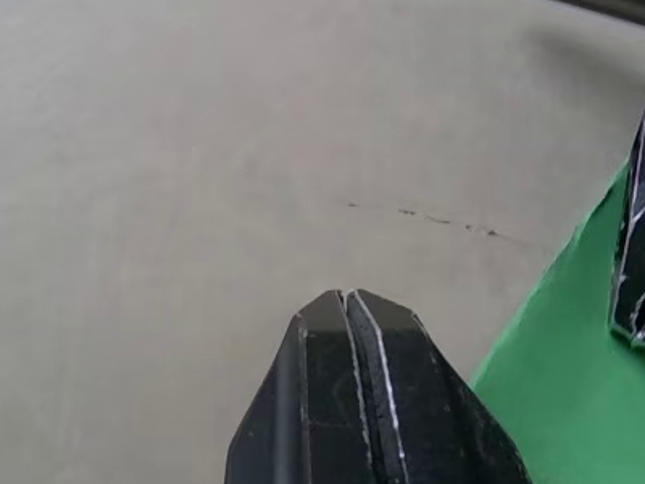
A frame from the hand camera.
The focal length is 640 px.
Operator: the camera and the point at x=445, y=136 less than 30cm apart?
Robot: Yes.
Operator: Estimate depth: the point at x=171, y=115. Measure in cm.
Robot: 13.7cm.
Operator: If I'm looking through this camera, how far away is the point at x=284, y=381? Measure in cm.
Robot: 7.0cm.
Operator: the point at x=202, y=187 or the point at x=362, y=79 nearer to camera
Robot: The point at x=202, y=187.
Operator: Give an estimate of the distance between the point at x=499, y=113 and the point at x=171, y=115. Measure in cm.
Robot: 7.2cm.
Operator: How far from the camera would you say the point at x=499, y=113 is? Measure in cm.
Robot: 14.5cm.
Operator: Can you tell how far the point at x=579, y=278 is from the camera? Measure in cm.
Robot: 11.2cm.
